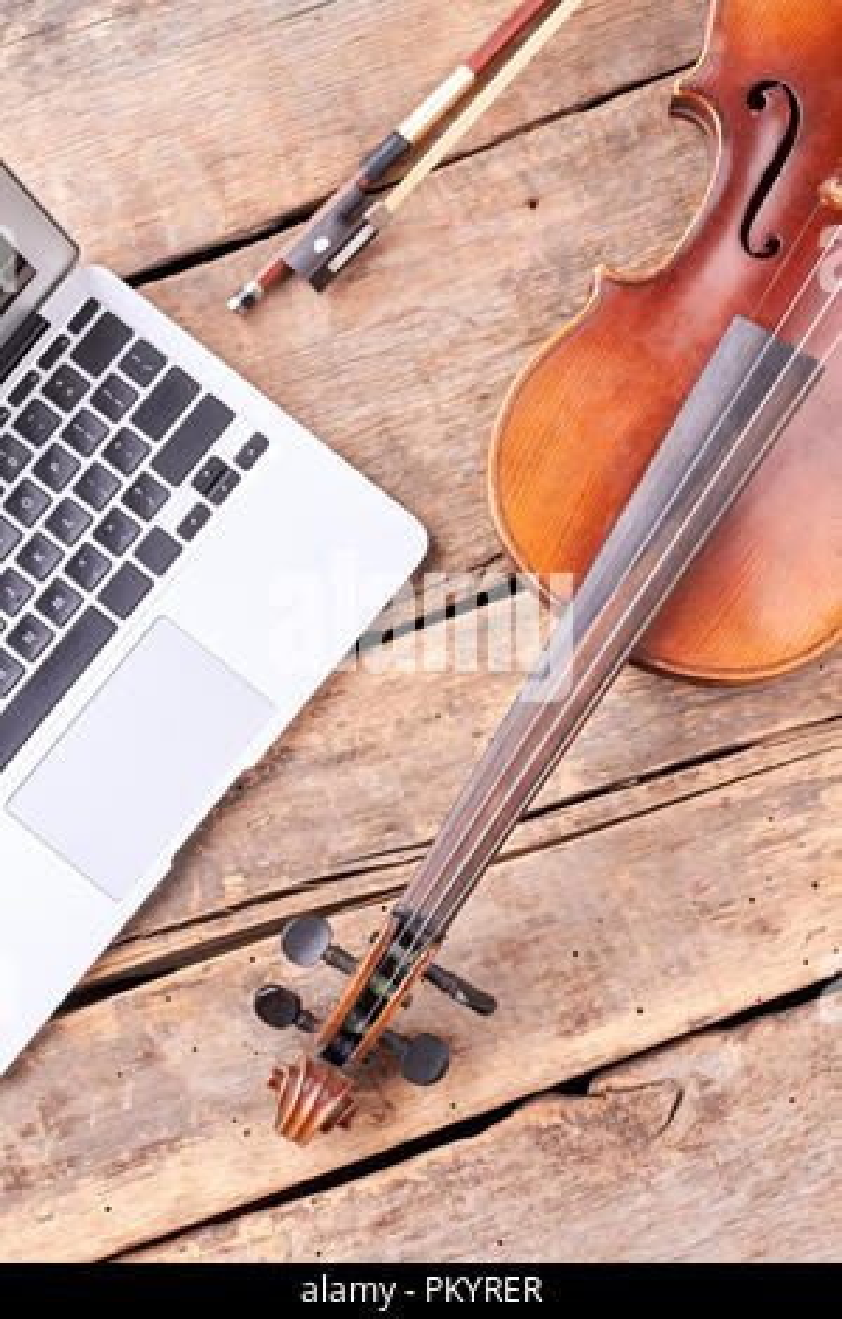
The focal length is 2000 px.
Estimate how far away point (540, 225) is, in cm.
88.0
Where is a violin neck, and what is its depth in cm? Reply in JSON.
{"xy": [616, 604], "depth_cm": 77.9}
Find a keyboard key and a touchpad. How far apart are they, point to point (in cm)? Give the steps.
Keyboard key: at (192, 439), depth ≈ 84.0 cm
Touchpad: at (141, 759), depth ≈ 84.5 cm
Difference in the image plane ≈ 13.6 cm
Depth difference = 84.5 - 84.0 = 0.5 cm
Distance = √(difference in the image plane² + depth difference²) = √(13.6² + 0.5²) = 13.6 cm
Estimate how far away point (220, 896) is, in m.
0.872
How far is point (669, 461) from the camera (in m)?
0.787
